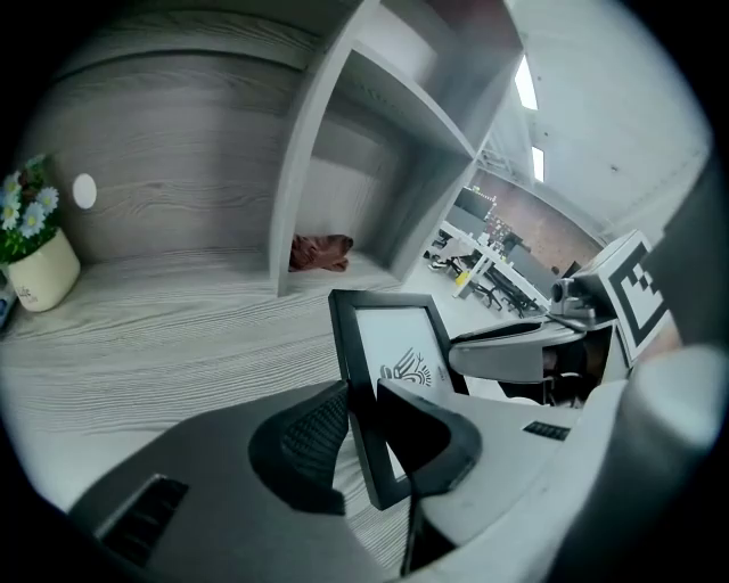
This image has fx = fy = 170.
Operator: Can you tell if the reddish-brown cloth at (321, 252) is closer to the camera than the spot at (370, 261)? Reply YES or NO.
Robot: YES
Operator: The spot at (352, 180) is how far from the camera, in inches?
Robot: Close to 11.2 inches.
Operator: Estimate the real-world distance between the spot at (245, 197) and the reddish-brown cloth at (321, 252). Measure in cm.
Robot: Around 15.0 centimetres, point to point.
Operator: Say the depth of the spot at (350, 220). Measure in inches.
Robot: It's roughly 13.6 inches from the lens.
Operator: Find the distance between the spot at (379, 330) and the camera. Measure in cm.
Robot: The depth is 13.6 centimetres.
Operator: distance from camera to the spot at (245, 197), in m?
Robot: 0.208 metres, roughly.
